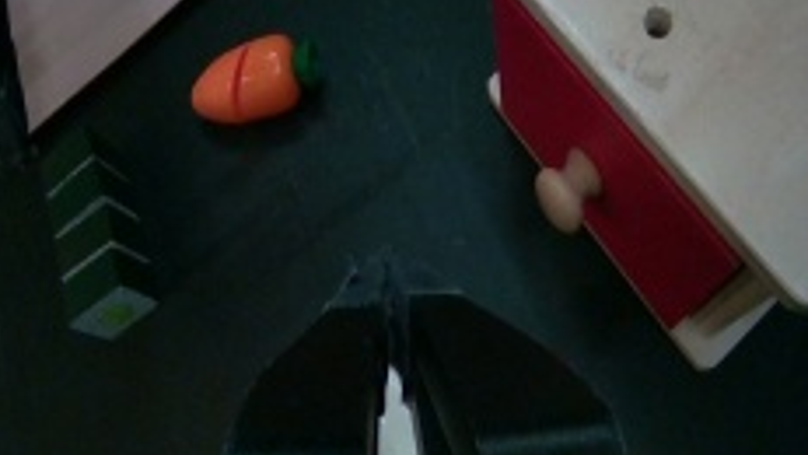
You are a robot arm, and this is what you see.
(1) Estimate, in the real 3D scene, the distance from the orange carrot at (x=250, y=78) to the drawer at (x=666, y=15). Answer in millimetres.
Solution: 226 mm
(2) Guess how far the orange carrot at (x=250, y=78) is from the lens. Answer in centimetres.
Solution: 33.2 cm
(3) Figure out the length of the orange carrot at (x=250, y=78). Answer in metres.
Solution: 0.079 m
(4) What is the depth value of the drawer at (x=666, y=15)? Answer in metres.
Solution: 0.183 m
